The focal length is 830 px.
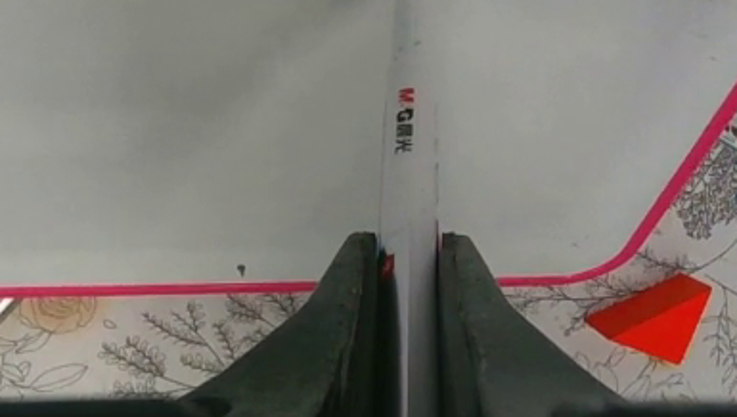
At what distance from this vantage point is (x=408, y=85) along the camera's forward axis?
0.511 feet

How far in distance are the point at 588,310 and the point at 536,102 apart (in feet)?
0.492

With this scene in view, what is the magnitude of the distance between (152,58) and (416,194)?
0.092 metres

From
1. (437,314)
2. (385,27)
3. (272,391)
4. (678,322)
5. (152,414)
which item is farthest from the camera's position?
(678,322)

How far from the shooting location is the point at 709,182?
34.6 centimetres

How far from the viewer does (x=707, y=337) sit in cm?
35.9

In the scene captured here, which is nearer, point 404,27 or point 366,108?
point 404,27

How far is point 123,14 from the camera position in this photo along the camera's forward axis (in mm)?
188

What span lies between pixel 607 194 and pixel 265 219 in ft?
0.365

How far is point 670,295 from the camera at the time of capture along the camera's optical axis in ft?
1.100

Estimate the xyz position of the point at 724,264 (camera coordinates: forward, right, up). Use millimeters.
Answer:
(354, 155, -24)

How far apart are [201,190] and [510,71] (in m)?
0.098

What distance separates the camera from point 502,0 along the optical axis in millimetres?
192

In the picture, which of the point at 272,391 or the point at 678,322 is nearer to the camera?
the point at 272,391

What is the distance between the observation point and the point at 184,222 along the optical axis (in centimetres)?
26.4

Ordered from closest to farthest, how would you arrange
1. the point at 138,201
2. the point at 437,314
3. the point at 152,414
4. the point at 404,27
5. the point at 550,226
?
1. the point at 152,414
2. the point at 437,314
3. the point at 404,27
4. the point at 138,201
5. the point at 550,226

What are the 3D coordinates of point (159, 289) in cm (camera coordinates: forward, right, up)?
(30.1, -7.4, -2.8)

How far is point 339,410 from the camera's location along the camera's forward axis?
0.079m

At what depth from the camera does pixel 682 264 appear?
0.351 metres

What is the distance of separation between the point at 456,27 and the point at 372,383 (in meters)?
0.116

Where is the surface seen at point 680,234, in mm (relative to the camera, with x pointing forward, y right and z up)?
(348, 134, -11)

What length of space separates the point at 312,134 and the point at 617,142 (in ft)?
0.300

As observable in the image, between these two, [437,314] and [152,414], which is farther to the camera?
[437,314]
